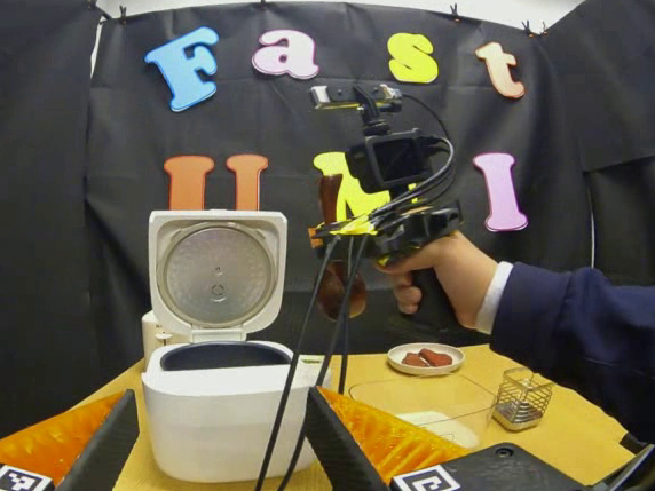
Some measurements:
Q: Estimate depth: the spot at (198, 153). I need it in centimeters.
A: 104.8 cm
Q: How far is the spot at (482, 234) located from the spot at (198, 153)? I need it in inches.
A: 37.3 in
